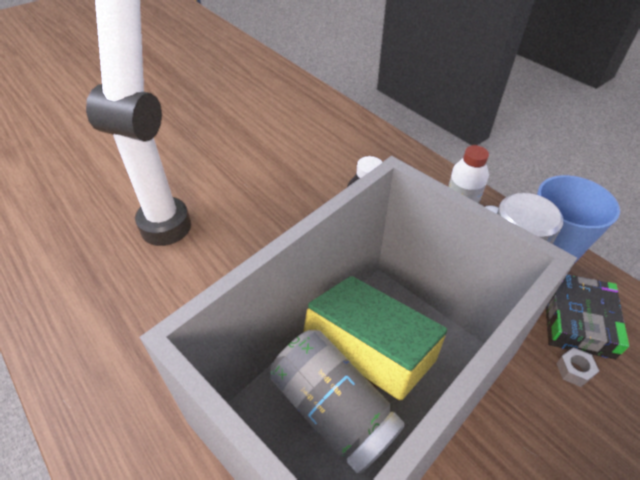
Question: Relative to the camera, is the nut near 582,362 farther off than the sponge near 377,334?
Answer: yes

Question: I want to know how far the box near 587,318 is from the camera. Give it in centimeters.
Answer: 51.6

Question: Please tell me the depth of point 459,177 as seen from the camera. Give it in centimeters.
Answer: 61.0

